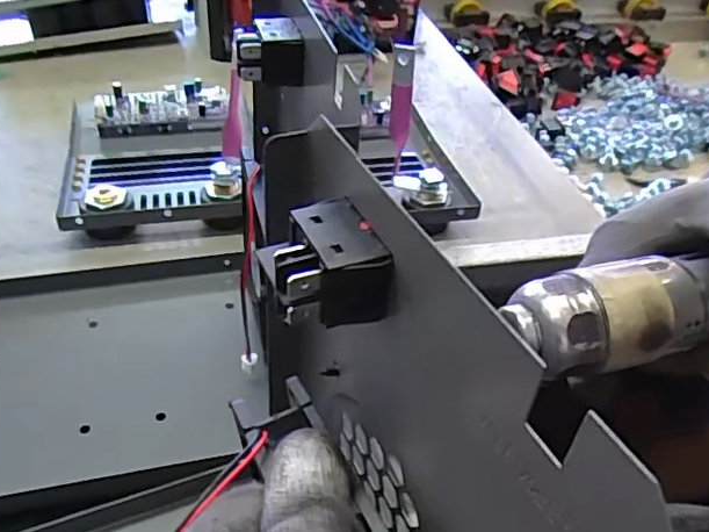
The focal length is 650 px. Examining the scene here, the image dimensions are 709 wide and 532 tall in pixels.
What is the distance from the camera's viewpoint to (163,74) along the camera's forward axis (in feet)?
2.369

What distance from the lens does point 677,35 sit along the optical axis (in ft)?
3.384

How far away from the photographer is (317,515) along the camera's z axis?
0.160 m

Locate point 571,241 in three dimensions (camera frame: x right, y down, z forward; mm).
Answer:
(162, -19, 494)

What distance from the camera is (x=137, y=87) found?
0.699 m

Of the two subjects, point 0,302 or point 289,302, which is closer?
point 289,302

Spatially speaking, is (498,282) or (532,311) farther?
(498,282)

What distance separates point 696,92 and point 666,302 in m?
0.769

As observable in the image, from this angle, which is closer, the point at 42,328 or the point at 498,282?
the point at 42,328

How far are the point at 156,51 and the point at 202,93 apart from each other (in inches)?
8.14

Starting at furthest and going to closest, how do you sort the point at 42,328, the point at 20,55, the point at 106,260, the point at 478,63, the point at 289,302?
the point at 478,63 > the point at 20,55 > the point at 106,260 > the point at 42,328 > the point at 289,302

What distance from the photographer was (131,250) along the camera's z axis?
1.493 feet

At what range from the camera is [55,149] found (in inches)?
21.54

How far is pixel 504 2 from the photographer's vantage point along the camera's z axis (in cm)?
100.0

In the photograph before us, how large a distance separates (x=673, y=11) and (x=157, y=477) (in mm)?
1076

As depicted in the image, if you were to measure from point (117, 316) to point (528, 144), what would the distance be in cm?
42.2

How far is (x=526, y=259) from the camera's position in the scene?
478mm

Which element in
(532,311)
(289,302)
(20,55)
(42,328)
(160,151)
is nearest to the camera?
(289,302)

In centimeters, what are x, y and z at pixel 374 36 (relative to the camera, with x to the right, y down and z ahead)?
(2.2, -26.0, 73.6)

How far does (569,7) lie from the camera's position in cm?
101.3

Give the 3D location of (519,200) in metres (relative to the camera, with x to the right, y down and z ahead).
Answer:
(0.135, -0.054, 0.539)

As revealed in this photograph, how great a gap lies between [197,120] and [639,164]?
0.493 m
